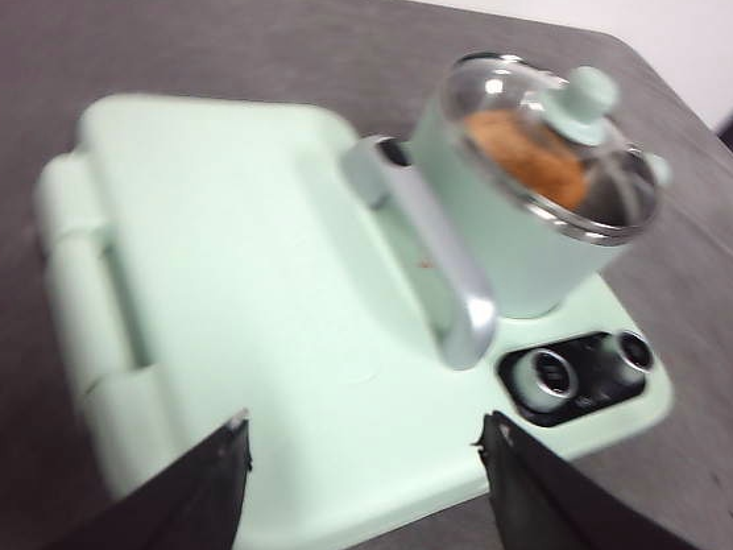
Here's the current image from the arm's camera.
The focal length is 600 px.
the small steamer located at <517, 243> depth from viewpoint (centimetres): 34.2
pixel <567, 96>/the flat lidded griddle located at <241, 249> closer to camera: flat lidded griddle located at <241, 249>
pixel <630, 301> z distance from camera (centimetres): 56.7
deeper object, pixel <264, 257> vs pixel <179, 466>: pixel <264, 257>
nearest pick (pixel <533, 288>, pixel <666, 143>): pixel <533, 288>
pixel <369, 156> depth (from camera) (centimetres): 33.1
